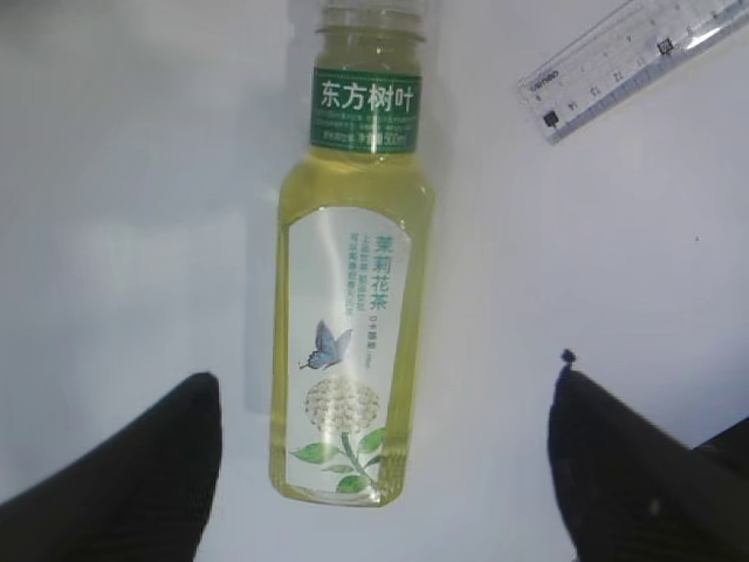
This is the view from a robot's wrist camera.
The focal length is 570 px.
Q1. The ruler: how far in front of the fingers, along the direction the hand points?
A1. about 149mm

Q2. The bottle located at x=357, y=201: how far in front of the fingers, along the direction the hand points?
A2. about 93mm

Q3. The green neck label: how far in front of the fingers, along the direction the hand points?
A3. about 104mm

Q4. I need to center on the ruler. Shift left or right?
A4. right

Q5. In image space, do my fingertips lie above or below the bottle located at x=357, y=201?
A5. below

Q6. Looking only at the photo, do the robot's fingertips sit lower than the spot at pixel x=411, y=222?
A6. yes

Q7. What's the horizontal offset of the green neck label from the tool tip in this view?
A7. 6mm left

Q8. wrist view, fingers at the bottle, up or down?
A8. up

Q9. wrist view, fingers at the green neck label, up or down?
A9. up

